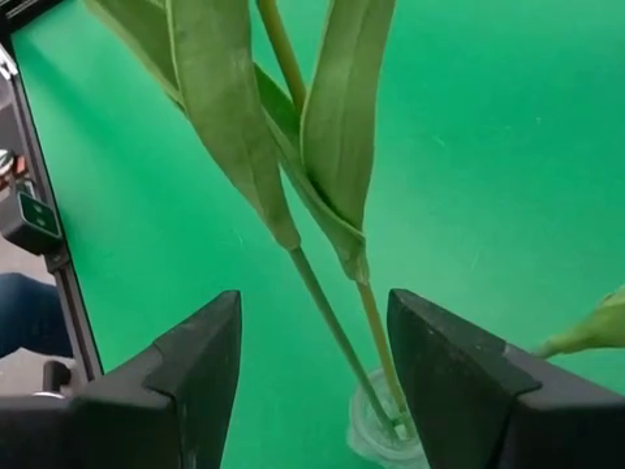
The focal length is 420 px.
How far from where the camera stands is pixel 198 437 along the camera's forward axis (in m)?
0.067

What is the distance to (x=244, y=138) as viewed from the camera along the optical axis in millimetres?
100

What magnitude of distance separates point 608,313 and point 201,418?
105 millimetres

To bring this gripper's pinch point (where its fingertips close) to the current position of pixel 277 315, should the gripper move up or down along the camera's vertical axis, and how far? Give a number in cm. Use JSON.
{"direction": "down", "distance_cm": 4.5}

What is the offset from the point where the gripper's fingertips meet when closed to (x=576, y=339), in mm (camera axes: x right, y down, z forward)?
(69, 9, 9)

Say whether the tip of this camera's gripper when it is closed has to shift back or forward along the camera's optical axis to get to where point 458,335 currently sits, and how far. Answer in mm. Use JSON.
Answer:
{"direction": "back", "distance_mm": 30}

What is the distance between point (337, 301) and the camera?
32.1cm

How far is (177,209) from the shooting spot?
41.0cm

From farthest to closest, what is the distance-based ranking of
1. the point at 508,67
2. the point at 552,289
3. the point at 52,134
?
the point at 52,134 → the point at 508,67 → the point at 552,289

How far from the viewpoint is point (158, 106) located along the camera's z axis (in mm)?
482

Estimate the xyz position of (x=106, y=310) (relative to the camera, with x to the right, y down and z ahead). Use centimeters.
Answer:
(-19.2, 7.1, 37.8)

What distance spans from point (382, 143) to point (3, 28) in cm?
66.0

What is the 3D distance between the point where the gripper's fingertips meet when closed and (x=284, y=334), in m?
0.220

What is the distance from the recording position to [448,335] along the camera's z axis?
0.081 m

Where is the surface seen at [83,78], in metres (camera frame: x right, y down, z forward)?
(-0.307, -0.209, 0.543)

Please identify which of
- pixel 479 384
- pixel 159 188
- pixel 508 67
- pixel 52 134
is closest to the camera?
pixel 479 384

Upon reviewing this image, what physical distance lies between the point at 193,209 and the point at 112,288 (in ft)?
0.352

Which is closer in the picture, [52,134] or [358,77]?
[358,77]

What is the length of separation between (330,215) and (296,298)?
0.700 ft

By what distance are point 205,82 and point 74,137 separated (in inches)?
19.49

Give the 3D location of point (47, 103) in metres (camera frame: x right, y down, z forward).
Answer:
(-0.358, -0.177, 0.542)

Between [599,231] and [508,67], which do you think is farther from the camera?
[508,67]

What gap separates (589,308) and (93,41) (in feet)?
2.137

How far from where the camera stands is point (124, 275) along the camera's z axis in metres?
0.391

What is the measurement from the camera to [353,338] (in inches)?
12.10

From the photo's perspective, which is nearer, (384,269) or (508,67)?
(384,269)

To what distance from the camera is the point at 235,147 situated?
3.99 inches
